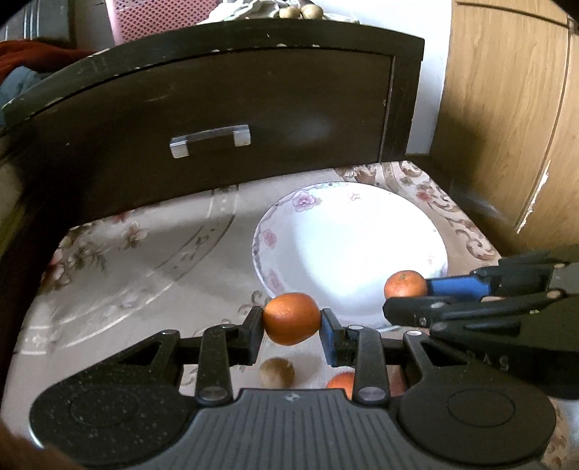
Given point (305, 334) and point (326, 205), return the one farther from the camera.
Point (326, 205) is further away.
Does point (143, 156) lie beyond 20 centimetres of the camera? Yes or no?
yes
how far away is point (393, 244) from the camera in this shot
It's about 27.1 centimetres away.
How far is point (306, 214) from where the picture was taken?
Maybe 29.5 centimetres.
What distance separates point (283, 144) from the camera?
Point (283, 144) sits about 31.6 centimetres away.
Where along the depth axis is point (482, 116), counting from the camera?
That's 56.0 centimetres.
